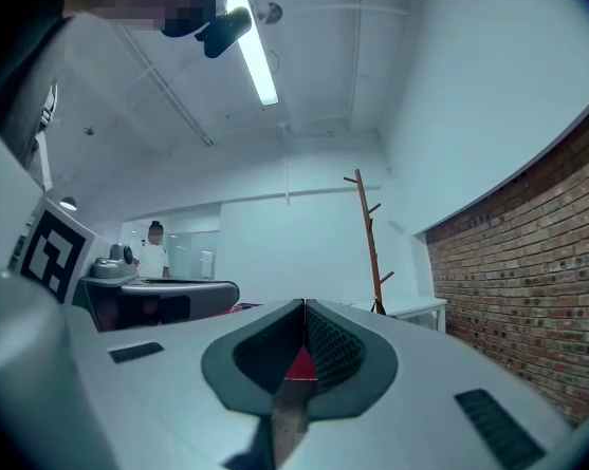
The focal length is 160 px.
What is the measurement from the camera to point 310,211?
199.8cm

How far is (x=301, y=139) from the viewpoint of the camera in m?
2.236

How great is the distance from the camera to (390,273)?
737mm

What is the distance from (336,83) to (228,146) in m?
1.988

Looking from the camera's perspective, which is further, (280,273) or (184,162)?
(184,162)

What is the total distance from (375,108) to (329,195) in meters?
1.425

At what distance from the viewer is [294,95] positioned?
67.19 inches

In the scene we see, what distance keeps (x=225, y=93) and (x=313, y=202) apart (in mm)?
2033

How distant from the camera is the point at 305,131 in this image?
2.227 metres

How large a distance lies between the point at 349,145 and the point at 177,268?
360.4 cm

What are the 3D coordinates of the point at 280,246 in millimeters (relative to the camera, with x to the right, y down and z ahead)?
(-171, 144, 1971)

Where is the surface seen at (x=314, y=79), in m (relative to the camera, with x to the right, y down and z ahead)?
(0.219, -1.932, 1.480)

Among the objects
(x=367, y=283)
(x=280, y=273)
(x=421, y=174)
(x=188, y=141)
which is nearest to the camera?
(x=421, y=174)

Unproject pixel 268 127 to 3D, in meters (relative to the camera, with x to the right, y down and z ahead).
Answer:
(-0.437, -1.682, 2.199)

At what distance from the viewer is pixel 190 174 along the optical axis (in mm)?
2506

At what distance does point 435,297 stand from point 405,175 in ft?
4.637

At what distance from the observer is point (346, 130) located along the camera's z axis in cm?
209.9

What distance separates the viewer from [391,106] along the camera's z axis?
4.603 feet

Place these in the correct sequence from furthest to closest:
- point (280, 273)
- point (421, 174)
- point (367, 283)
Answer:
point (280, 273) > point (367, 283) > point (421, 174)

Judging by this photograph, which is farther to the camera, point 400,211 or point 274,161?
point 274,161

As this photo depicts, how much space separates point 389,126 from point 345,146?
2.240 feet

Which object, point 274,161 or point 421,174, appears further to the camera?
point 274,161

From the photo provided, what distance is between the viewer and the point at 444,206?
3.285ft
